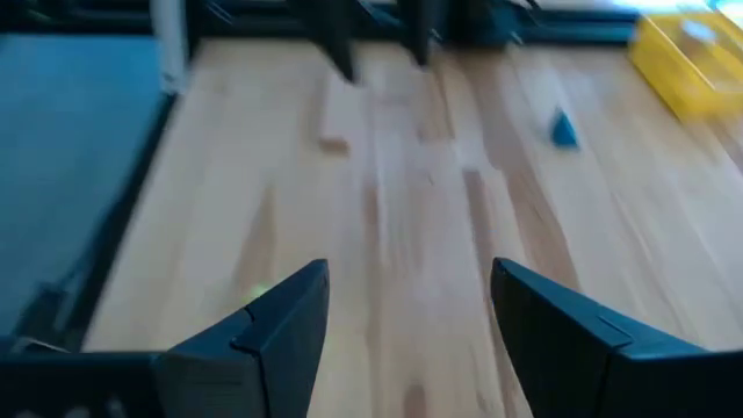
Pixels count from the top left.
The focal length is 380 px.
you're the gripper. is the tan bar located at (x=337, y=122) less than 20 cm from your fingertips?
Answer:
No.
